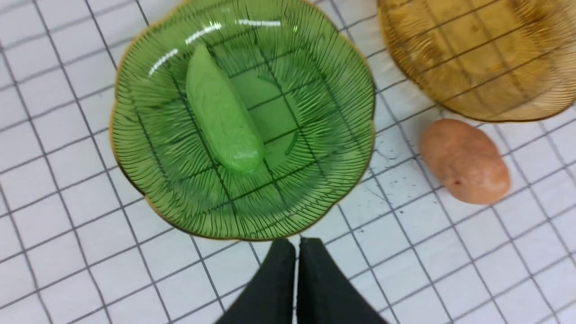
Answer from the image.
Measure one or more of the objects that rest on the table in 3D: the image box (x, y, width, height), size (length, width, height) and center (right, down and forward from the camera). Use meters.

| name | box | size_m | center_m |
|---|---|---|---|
| brown potato | [420, 119, 91, 85] | [0.087, 0.052, 0.062] | [0.162, 0.003, 0.393] |

